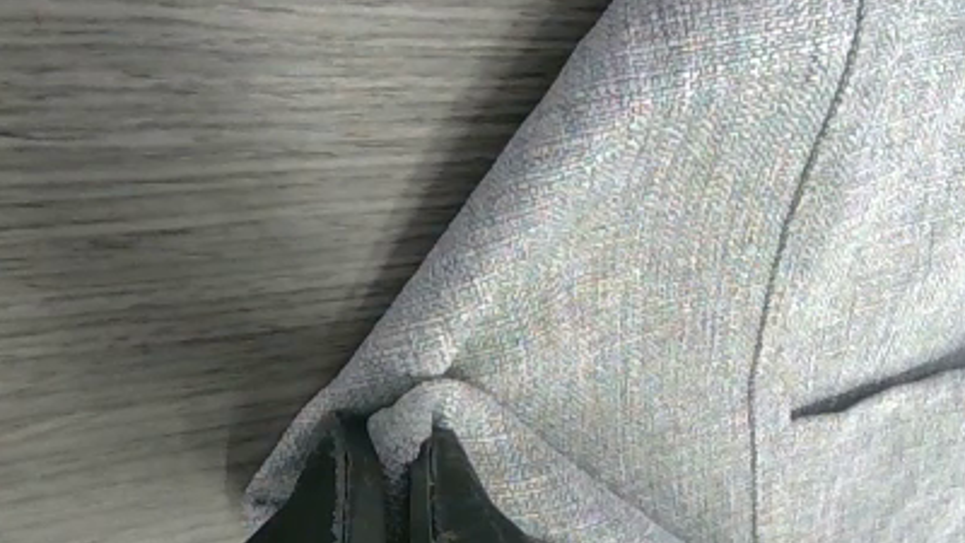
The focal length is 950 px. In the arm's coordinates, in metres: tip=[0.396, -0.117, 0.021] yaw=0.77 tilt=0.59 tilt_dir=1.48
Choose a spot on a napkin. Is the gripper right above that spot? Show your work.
Napkin: at (799, 220)
Going straight down, the gripper lands at: (376, 417)
Gap right in the image ≈ 0.083 m
Gap up in the image ≈ 0.021 m
Image right, in the arm's axes = (cos(yaw), sin(yaw)) = (cos(0.77), sin(0.77)) = (0.718, 0.696)
Image up, in the arm's axes = (-sin(yaw), cos(yaw)) = (-0.696, 0.718)
Move = gap right * image right + gap up * image up = 0.083 * (0.718, 0.696) + 0.021 * (-0.696, 0.718) = (0.045, 0.073) m
New position = tip + move = (0.396, -0.117) + (0.045, 0.073) = (0.441, -0.044) m
Distance to move = sqrt(0.045^2 + 0.073^2) = 0.086 m
Lined up (within 0.02 m)? 0.086 >= 0.02, so no
